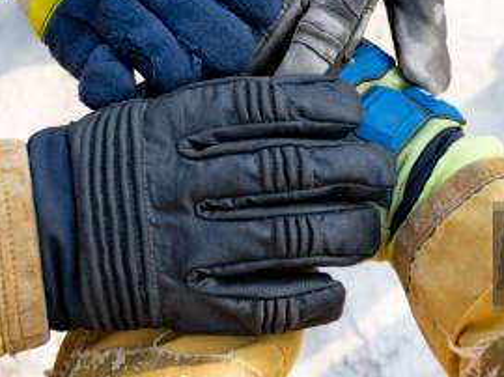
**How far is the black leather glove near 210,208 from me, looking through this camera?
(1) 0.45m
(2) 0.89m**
2

